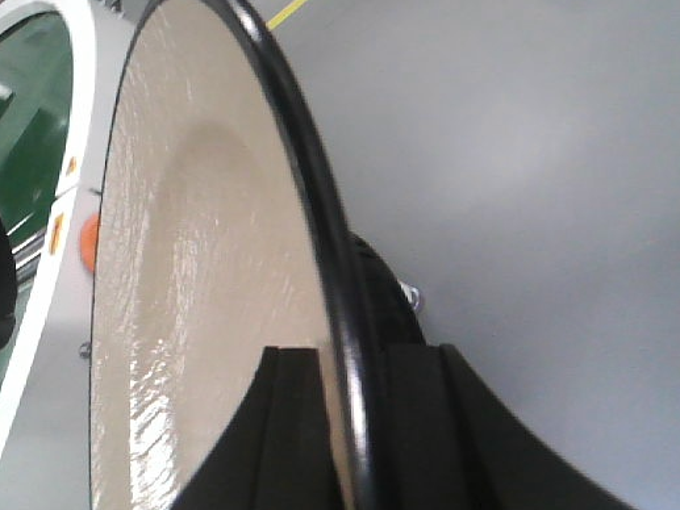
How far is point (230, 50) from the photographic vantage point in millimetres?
143

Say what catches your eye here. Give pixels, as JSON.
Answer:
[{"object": "green conveyor", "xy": [0, 122]}]

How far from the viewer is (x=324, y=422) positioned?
3.82 inches

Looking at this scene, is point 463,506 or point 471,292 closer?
point 463,506

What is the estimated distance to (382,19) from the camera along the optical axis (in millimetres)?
1829

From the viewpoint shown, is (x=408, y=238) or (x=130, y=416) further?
(x=408, y=238)

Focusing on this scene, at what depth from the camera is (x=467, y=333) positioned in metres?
1.365

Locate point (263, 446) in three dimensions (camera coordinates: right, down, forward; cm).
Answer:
(-1.0, 2.6, 9.1)

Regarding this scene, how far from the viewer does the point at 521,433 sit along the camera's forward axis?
0.294 ft

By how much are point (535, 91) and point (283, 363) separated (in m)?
1.429

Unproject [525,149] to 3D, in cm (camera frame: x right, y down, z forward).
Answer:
(40.0, -22.9, 139.4)

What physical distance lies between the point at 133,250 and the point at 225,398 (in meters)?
0.076

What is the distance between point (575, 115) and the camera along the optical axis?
133.3cm

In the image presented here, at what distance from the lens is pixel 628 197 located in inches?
47.92

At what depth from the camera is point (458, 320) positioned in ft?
4.580

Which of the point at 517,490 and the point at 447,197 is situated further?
the point at 447,197

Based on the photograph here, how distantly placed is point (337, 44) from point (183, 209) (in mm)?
1829

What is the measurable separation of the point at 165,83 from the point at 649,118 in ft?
4.036
